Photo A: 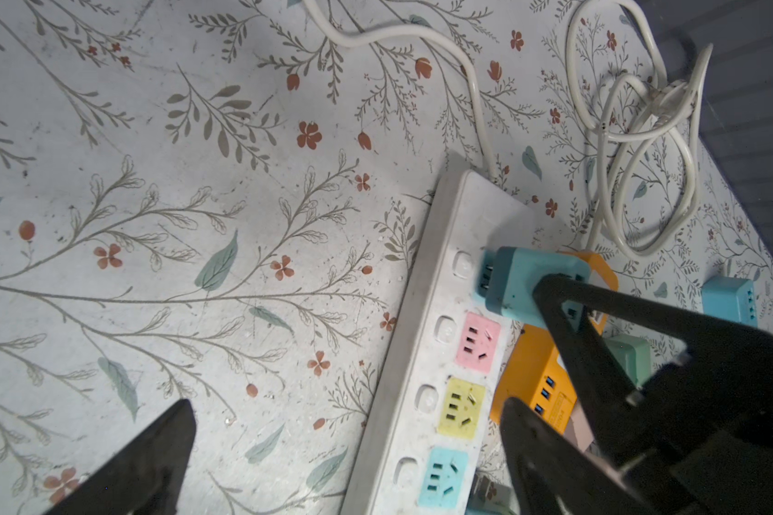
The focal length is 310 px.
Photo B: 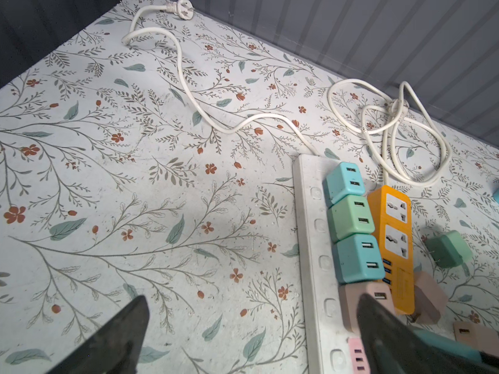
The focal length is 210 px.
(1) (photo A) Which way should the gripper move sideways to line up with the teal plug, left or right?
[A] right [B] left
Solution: [A] right
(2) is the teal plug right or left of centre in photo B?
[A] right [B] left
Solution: [A] right
